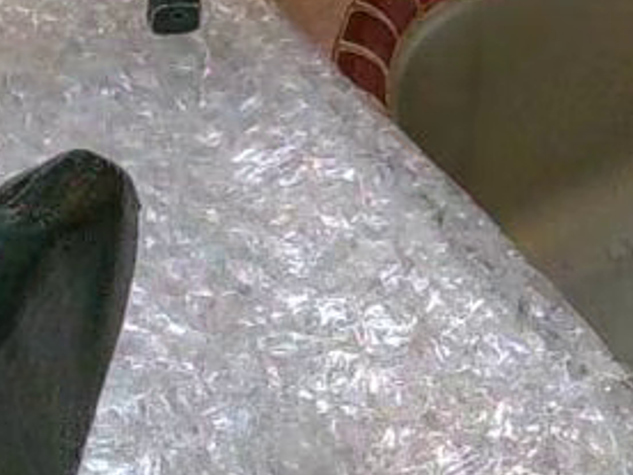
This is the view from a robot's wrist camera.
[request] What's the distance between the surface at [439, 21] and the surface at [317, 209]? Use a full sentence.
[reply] The estimated distance from the surface at [317, 209] to the surface at [439, 21] is 12.5 cm.
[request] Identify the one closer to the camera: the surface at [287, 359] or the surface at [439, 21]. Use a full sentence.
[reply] Looking at the surface at [287, 359] and the surface at [439, 21], the camera sits closer to the surface at [287, 359].
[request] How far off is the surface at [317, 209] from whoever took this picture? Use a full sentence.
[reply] From the viewpoint of this photo, the surface at [317, 209] is 19.2 cm away.
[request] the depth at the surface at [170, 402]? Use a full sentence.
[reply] The camera sees the surface at [170, 402] at a depth of 16.3 cm.
